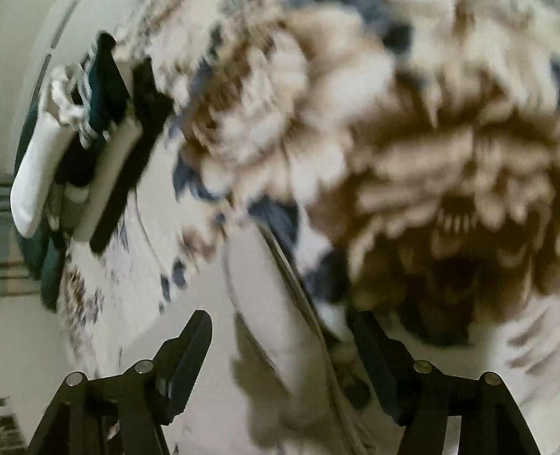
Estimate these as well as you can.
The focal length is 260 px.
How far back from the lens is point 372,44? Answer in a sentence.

The distance from the camera to point 372,44 is 120 mm.

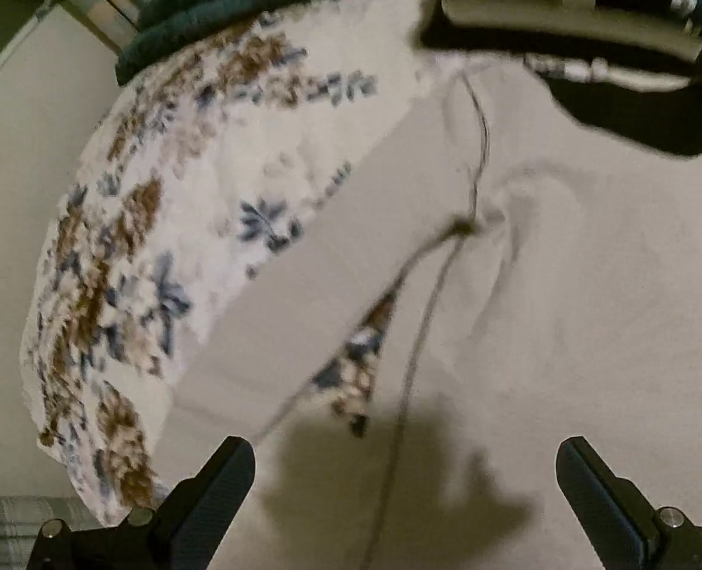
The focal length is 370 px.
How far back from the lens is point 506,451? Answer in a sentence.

The distance from the camera to point 506,451 is 181 mm.

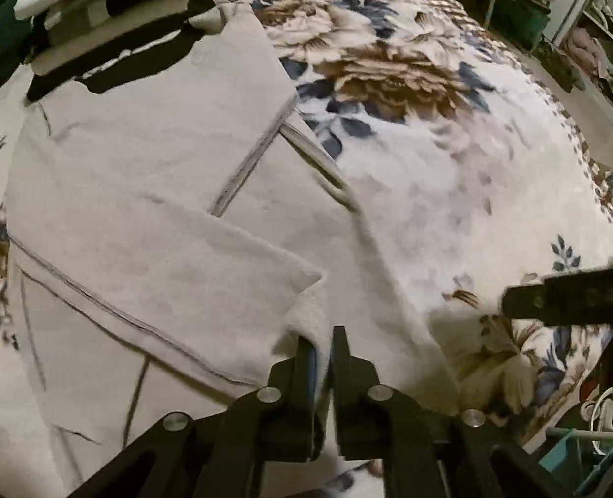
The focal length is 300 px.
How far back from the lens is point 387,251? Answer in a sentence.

The distance from the camera to point 387,251 is 217 mm.

